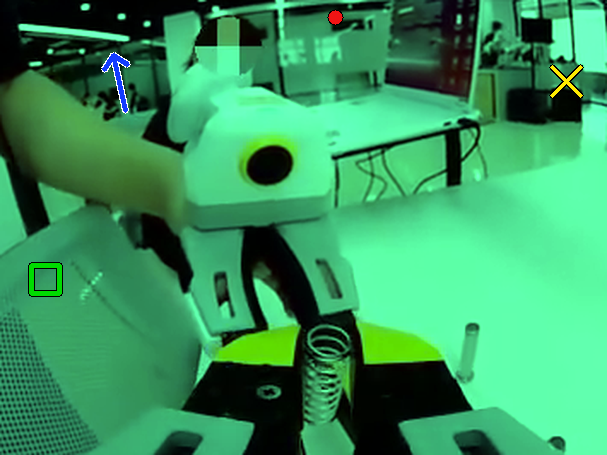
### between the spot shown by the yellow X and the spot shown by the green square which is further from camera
the spot shown by the yellow X

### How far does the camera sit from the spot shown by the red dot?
Depth: 478 centimeters.

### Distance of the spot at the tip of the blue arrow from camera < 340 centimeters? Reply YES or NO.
NO

